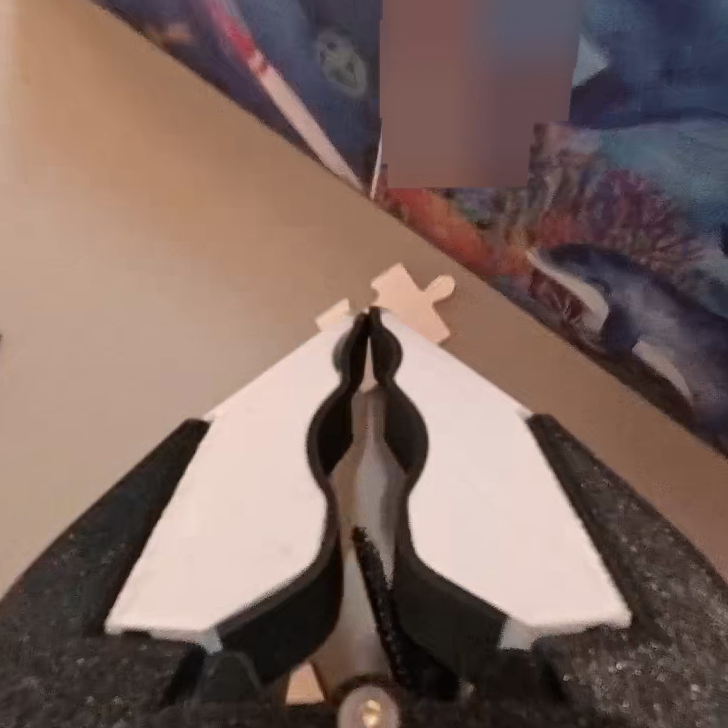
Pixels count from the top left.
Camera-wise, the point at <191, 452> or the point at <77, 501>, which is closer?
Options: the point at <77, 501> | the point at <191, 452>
the point at <191, 452>

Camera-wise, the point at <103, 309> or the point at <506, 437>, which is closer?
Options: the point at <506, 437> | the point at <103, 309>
the point at <506, 437>

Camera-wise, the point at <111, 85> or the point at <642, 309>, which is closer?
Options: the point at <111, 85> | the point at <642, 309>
the point at <642, 309>

